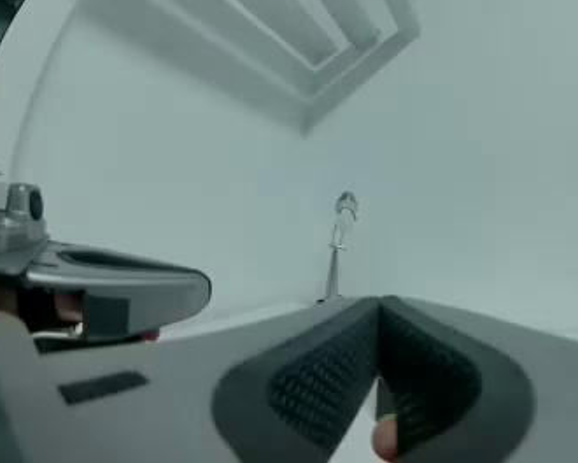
Where along the depth axis is the spot at pixel x=323, y=286, counting from the camera? Roughly is fine. Don't use digits.
Answer: one thousand forty-nine millimetres
How far does the spot at pixel x=463, y=18 lie from the point of view of this shot? Roughly is fine. Don't use digits.
Answer: six hundred fifty-six millimetres
From where this photo was taken, how far away is the spot at pixel x=132, y=181? Roughly is fine. Don't use digits.
Answer: six hundred eighty-two millimetres
What's the depth of the spot at pixel x=365, y=211 in this frame? Roughly is fine. Don't use digits.
Answer: nine hundred thirty-eight millimetres
How far from the spot at pixel x=379, y=169 is the spot at pixel x=463, y=18? Roughly is fine. Don't use digits.
Answer: seven hundred twenty-eight millimetres
Give me the range from the camera to the spot at pixel x=268, y=11. Roughly is fine. Don't use digits.
Answer: eight hundred eighty-three millimetres
